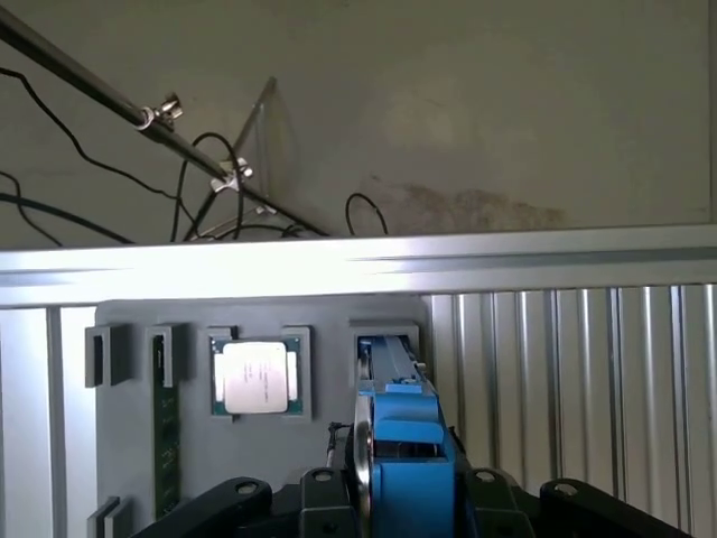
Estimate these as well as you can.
Q: The spot at x=346, y=354 vs the spot at x=327, y=62: is the first one nearer the camera?
A: Yes.
Q: What is the depth value of the spot at x=126, y=504? Round it.
A: 10 in.
Q: Which is farther out, the spot at x=49, y=195 or the spot at x=66, y=268?
A: The spot at x=49, y=195 is the farther one.
